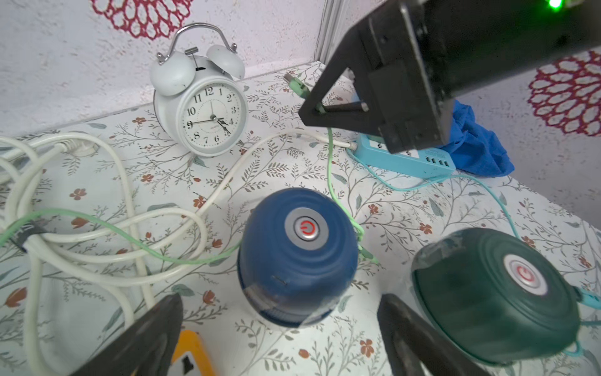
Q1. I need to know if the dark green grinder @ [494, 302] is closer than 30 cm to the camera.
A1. Yes

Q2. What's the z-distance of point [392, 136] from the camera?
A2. Approx. 13.1 cm

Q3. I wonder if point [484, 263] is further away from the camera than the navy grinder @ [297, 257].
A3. Yes

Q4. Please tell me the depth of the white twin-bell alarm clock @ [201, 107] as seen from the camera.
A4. Approx. 24.1 cm

